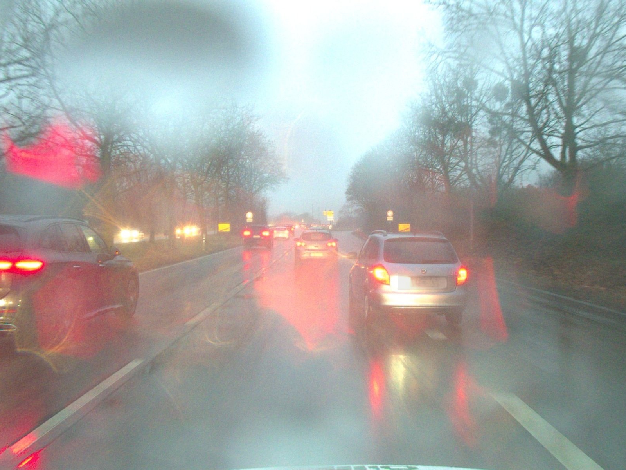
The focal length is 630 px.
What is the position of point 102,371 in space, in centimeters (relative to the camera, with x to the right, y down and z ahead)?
(-223, 138, 680)

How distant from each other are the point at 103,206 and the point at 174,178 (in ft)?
38.8

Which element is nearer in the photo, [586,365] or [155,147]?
[586,365]

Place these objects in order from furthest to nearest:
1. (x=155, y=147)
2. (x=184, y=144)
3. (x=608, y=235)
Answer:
(x=155, y=147) → (x=184, y=144) → (x=608, y=235)

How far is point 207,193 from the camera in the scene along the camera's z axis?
165 ft

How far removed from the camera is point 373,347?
9.24 m

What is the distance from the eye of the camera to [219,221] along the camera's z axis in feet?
166

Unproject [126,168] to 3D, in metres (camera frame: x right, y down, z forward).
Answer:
(-8.93, -3.02, 30.60)

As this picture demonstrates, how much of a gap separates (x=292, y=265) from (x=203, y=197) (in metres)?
27.0

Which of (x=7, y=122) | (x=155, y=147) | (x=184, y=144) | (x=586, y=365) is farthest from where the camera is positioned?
(x=155, y=147)

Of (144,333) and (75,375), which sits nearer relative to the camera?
(75,375)

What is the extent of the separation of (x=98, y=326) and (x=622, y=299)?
9567 mm

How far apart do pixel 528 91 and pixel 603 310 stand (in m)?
13.8

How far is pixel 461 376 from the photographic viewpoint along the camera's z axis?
9201 mm

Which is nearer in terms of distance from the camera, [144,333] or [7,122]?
[144,333]

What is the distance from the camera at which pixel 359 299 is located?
934 centimetres

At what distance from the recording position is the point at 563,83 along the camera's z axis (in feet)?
70.7

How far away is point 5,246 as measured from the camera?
679 centimetres

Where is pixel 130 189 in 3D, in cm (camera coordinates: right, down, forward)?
(-1387, -329, 4852)

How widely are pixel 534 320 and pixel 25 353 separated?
21.8 feet

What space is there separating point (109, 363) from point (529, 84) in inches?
676

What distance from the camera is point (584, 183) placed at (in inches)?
887

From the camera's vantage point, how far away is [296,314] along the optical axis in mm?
24627
